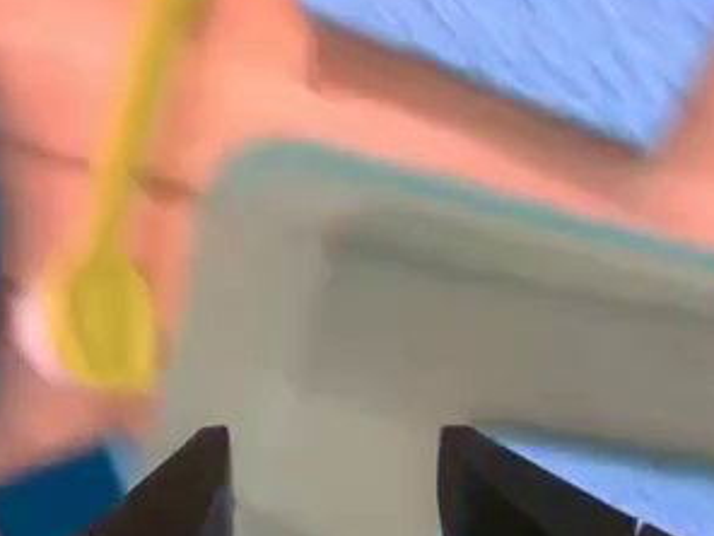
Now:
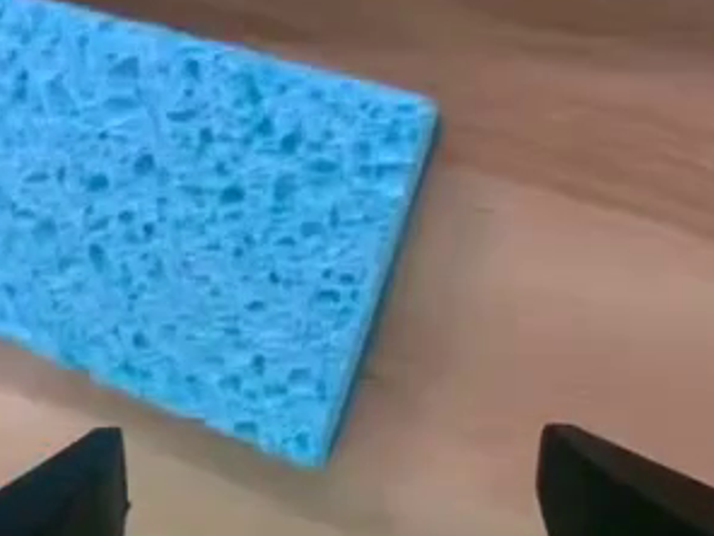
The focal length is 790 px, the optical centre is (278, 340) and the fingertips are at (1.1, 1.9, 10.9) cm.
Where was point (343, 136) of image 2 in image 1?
out of view
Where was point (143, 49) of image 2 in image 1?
out of view
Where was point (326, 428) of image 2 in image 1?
[674, 122]
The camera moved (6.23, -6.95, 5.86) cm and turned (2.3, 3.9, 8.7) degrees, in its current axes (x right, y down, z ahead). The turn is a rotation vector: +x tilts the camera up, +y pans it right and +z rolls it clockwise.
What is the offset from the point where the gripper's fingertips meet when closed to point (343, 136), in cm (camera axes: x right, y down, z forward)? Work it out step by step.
Match in image 1: out of view, so can't triangulate
Depth ≈ 12.0 cm
Right of the camera = (x − centre x) × depth ÷ focal length = (343 − 278) × 12.0 ÷ 790 = 1.0 cm
Down from the camera = (y − centre y) × depth ÷ focal length = (136 − 340) × 12.0 ÷ 790 = -3.1 cm
Offset = (right, down, depth) − fingertips = (1.0, -3.1, 12.0) − (1.1, 1.9, 10.9) = (-0.1, -5.0, 1.1) cm
Between the fingers? no
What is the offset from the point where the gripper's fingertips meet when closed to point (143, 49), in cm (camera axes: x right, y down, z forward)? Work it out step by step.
Match in image 1: out of view, so can't triangulate
Depth ≈ 12.8 cm
Right of the camera = (x − centre x) × depth ÷ focal length = (143 − 278) × 12.8 ÷ 790 = -2.2 cm
Down from the camera = (y − centre y) × depth ÷ focal length = (49 − 340) × 12.8 ÷ 790 = -4.7 cm
Offset = (right, down, depth) − fingertips = (-2.2, -4.7, 12.8) − (1.1, 1.9, 10.9) = (-3.3, -6.6, 1.9) cm
Between the fingers? no
